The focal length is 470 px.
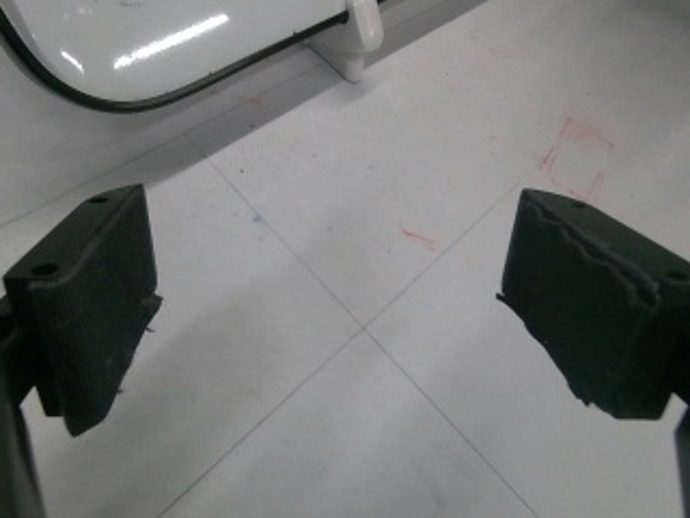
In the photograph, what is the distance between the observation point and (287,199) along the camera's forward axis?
0.164 meters

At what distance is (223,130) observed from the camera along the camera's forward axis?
0.170 metres

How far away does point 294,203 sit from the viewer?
16.4 cm

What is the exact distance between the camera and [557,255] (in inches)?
3.49

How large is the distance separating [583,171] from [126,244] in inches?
7.79

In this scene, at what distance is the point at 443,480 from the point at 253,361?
2.52 inches

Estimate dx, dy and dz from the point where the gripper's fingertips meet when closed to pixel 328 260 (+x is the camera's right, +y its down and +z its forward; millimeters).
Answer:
(0, 5, 51)

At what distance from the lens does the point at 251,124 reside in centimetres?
17.5

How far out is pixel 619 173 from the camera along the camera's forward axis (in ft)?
0.725

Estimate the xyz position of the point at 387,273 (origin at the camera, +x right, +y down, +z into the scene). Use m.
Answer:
(0.014, 0.005, 0.162)

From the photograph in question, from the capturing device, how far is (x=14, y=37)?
10.7 centimetres

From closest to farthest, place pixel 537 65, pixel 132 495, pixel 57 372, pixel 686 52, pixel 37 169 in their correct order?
pixel 57 372
pixel 132 495
pixel 37 169
pixel 537 65
pixel 686 52

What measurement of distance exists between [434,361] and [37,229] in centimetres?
13.0

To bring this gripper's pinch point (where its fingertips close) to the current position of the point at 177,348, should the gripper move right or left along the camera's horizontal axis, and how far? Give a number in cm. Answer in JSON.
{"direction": "left", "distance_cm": 4.3}

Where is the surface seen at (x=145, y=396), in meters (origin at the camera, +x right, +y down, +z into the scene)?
(-0.054, 0.037, 0.122)

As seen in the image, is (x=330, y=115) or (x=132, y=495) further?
(x=330, y=115)

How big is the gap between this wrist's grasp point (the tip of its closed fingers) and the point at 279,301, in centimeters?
4.5

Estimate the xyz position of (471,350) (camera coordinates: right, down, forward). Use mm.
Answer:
(41, 30, 158)

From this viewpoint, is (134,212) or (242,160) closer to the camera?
(134,212)

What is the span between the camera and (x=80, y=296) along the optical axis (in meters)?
0.068

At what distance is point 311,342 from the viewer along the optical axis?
14.3 cm

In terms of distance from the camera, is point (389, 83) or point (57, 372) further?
point (389, 83)

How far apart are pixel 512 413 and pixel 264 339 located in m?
0.081

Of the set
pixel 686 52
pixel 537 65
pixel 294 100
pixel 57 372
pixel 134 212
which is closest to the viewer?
pixel 57 372

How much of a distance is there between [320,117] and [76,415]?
14.4cm

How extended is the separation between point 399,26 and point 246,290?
156mm

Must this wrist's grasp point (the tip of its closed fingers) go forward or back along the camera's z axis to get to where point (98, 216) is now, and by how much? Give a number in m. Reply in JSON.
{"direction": "back", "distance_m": 0.025}
